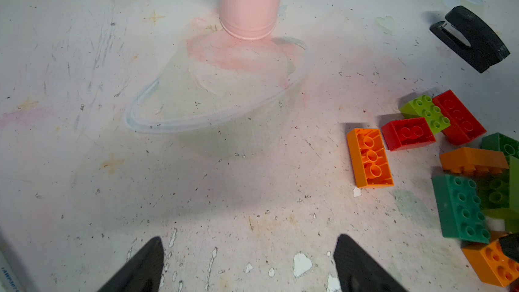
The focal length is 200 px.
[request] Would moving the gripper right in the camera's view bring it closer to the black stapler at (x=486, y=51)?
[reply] yes
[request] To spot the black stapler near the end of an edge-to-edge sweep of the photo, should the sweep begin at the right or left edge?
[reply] left
